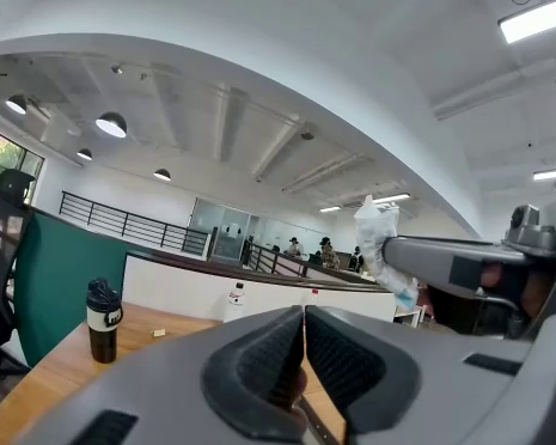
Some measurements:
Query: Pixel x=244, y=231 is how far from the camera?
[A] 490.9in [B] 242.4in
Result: B
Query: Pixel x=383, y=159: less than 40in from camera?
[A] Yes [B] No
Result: B
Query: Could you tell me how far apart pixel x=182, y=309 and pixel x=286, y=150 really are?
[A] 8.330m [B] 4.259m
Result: B
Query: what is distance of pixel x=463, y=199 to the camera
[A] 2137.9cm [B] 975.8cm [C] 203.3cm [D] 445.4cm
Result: C
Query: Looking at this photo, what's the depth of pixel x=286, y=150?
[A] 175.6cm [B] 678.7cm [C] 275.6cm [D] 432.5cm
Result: D
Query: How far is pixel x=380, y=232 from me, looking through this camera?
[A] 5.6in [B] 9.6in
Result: A
